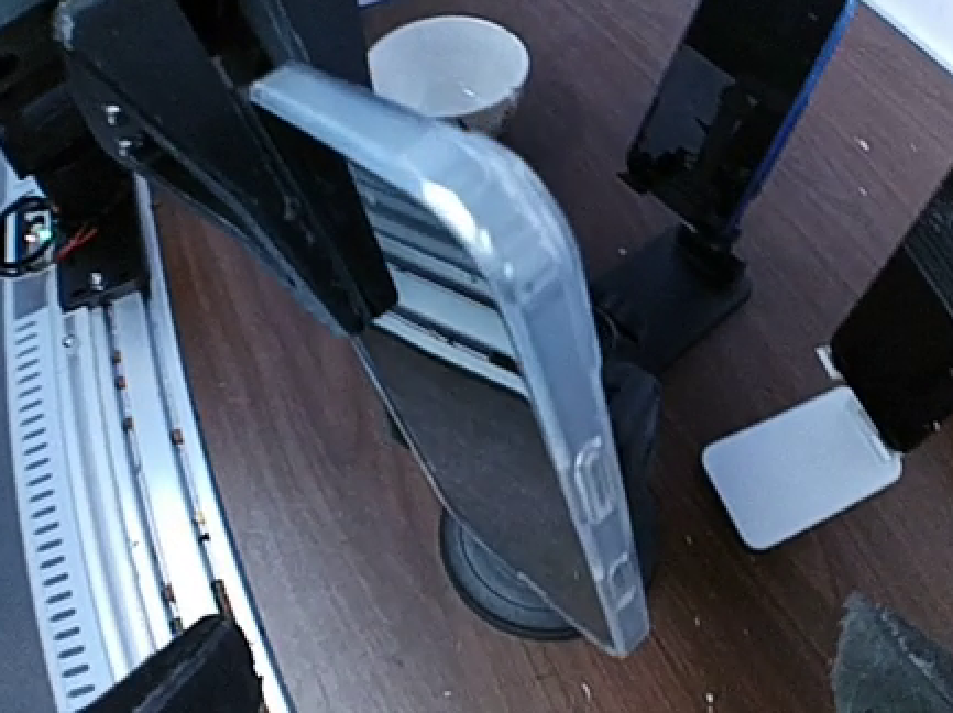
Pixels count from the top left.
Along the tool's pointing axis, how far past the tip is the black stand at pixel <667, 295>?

around 35.0 cm

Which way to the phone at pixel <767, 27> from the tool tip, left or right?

right

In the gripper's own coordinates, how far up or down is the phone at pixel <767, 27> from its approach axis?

up: 5.8 cm

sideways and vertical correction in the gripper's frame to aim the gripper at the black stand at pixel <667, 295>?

right: 8.0 cm, down: 11.5 cm

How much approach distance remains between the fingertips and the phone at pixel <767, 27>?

around 27.8 cm

